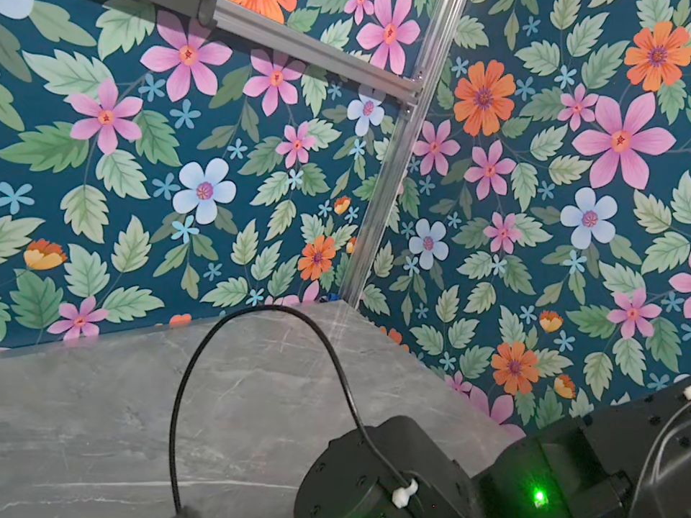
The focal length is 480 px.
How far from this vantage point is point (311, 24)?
696 mm

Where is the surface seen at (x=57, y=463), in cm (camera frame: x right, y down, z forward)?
(-25.1, 17.4, 49.8)

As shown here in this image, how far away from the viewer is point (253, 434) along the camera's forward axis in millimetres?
590

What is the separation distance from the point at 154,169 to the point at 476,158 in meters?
0.493

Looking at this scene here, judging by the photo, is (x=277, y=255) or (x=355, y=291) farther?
(x=355, y=291)

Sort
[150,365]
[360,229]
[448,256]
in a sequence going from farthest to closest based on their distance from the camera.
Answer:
[360,229] → [448,256] → [150,365]

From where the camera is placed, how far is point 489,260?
0.820 m

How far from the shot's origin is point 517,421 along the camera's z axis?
0.792 meters

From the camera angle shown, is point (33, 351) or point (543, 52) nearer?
point (33, 351)

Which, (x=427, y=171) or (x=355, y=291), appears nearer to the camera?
(x=427, y=171)

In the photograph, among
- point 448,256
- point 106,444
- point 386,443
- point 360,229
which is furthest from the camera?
point 360,229

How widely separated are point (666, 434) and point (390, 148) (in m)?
0.763

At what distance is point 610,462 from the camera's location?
8.81 inches

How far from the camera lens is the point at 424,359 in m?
0.918

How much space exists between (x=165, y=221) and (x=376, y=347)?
1.211ft

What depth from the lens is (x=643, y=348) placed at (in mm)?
649

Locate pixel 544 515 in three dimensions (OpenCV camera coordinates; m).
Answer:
(0.101, 0.122, 0.228)

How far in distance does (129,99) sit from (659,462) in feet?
1.988

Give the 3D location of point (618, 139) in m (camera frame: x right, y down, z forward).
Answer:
(0.410, -0.170, 0.663)

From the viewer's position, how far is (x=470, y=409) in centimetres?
76.1

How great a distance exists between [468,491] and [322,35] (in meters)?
0.627

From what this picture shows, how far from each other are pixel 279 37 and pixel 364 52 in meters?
0.179

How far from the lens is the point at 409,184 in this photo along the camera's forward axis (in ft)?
3.057
